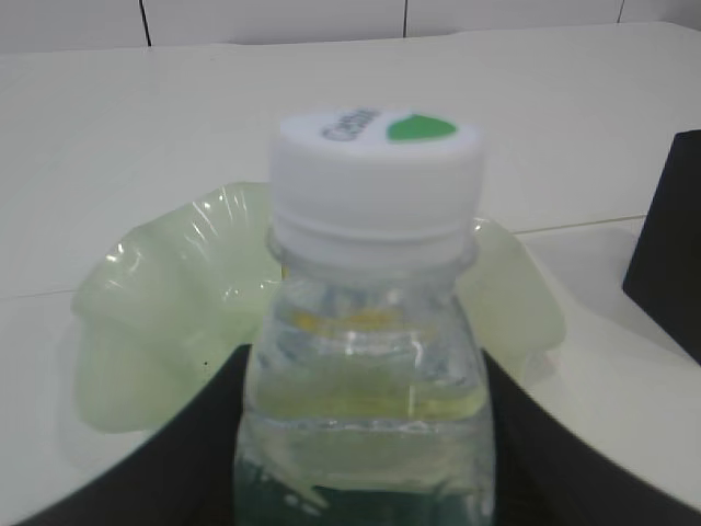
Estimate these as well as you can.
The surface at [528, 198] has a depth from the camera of seventeen inches.
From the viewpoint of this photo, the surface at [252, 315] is twelve inches away.
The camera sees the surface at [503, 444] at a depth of three inches.
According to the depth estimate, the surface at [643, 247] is twelve inches from the camera.
